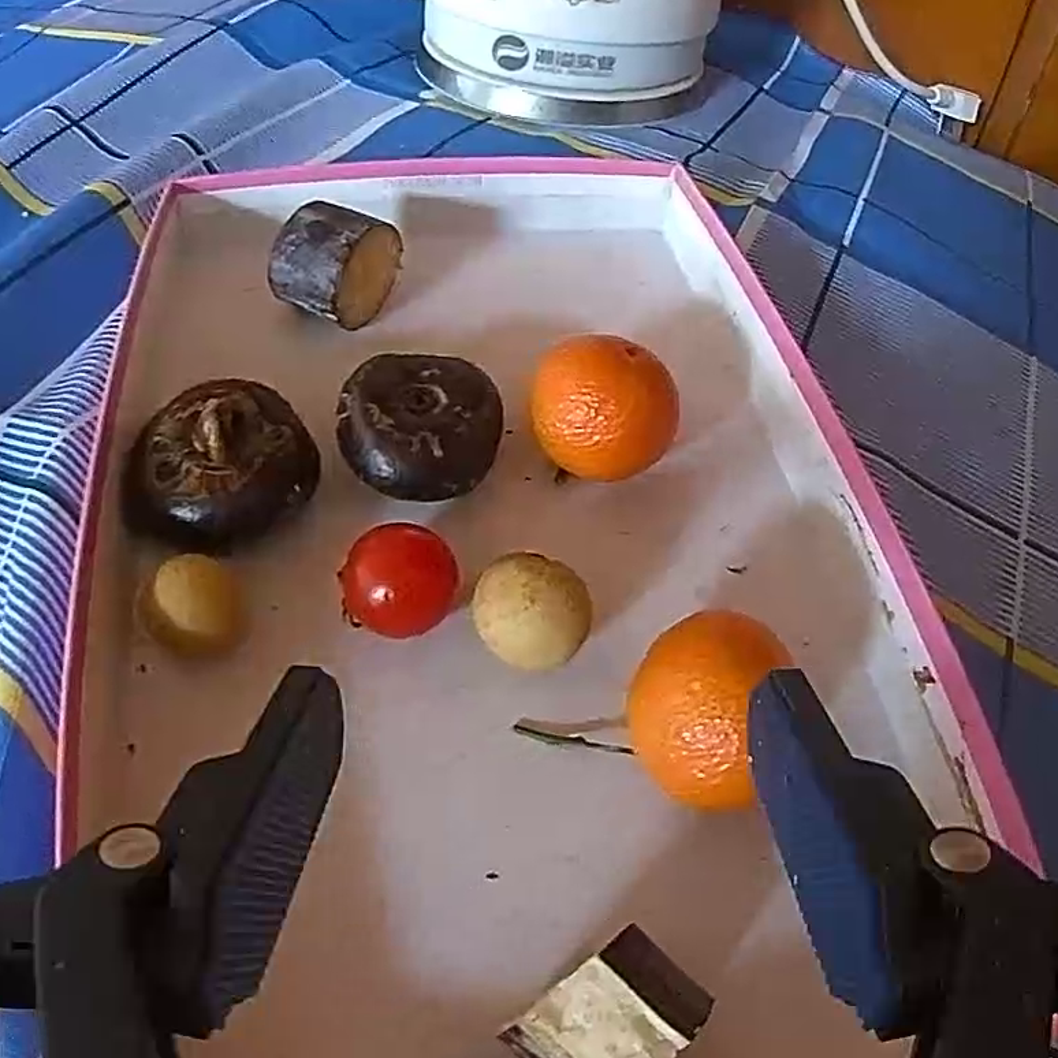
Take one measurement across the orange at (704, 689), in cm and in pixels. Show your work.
Actual size: about 4.0 cm
Opposite edges: (676, 803), (725, 609)
Size in the image = sqrt((725 - 676)^2 + (803 - 609)^2) = 200 px
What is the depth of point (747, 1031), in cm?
13.9
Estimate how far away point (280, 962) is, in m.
0.14
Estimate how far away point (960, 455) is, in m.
0.26
